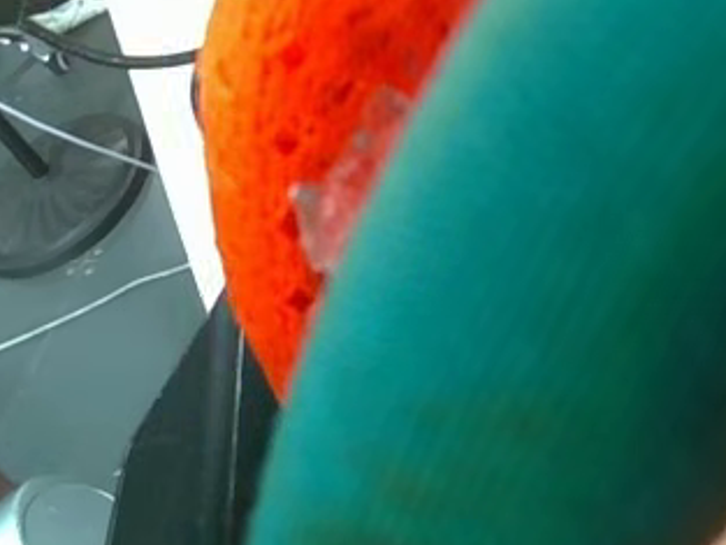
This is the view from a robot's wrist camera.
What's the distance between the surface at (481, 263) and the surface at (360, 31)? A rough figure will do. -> 2 cm
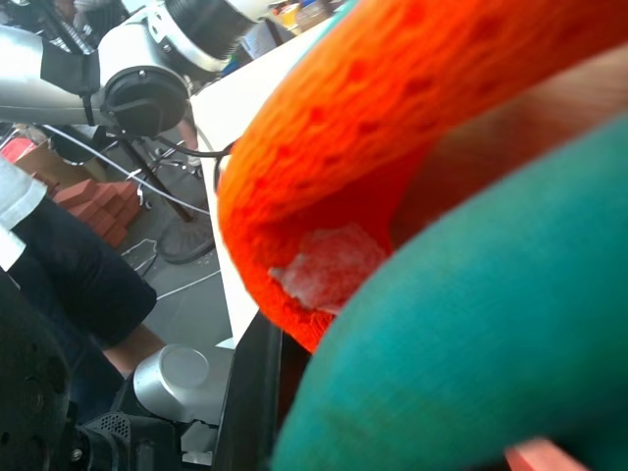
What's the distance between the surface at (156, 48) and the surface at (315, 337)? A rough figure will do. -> 29 cm
